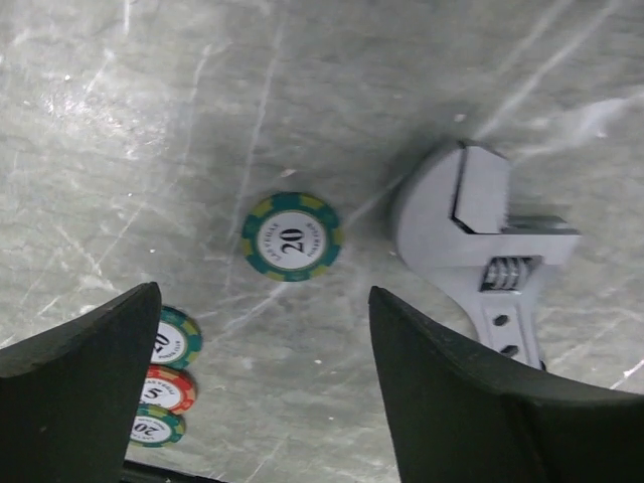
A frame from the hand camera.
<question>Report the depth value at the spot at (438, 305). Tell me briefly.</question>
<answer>The camera is 19.8 centimeters from the spot at (438, 305).</answer>
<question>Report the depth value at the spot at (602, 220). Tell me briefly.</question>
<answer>The camera is 18.2 centimeters from the spot at (602, 220).</answer>
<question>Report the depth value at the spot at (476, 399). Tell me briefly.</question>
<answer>The camera is 7.1 centimeters from the spot at (476, 399).</answer>
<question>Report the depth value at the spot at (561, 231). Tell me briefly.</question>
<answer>The camera is 16.7 centimeters from the spot at (561, 231).</answer>
